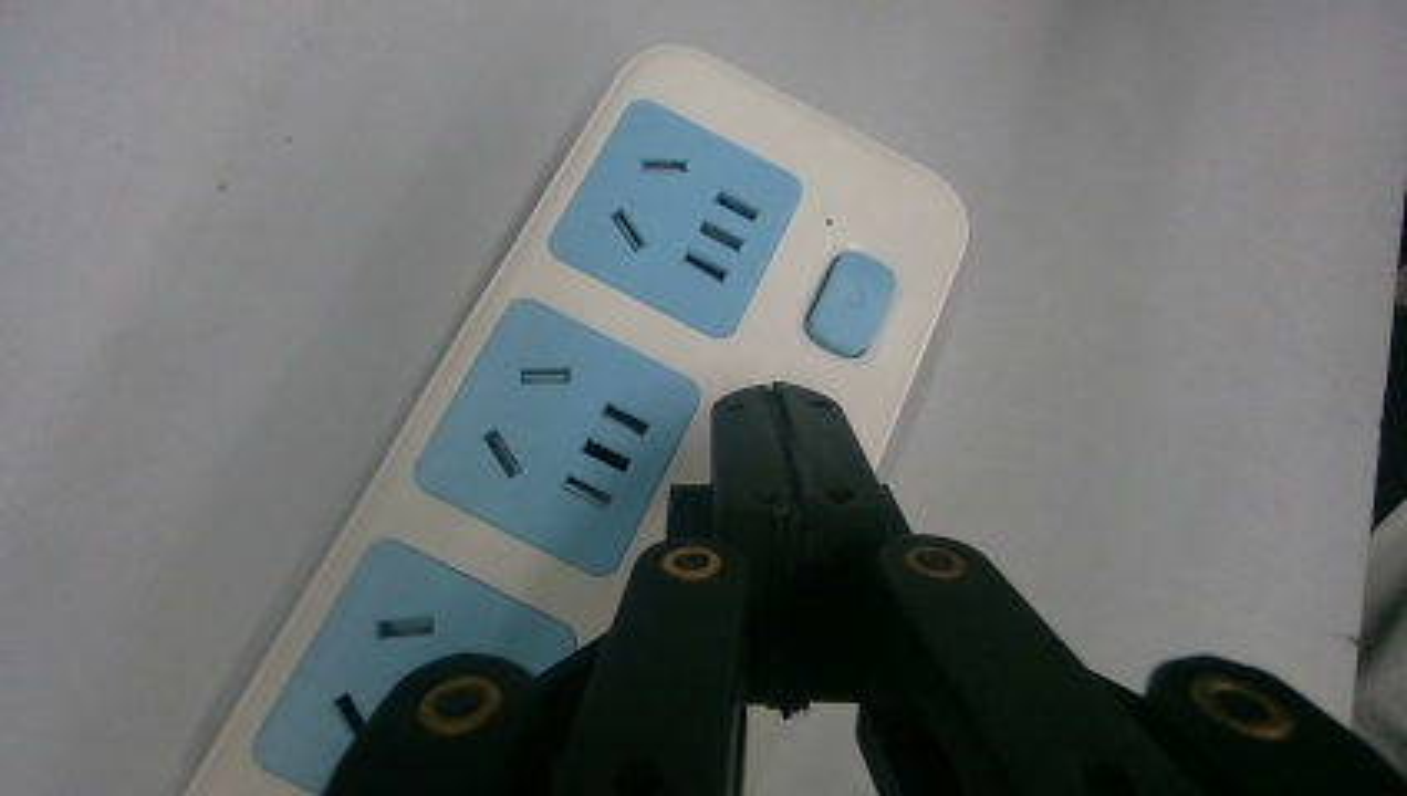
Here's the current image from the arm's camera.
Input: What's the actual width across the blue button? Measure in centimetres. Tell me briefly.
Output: 1.2 centimetres
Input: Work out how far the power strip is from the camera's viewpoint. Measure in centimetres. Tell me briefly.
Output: 11.3 centimetres from the camera.
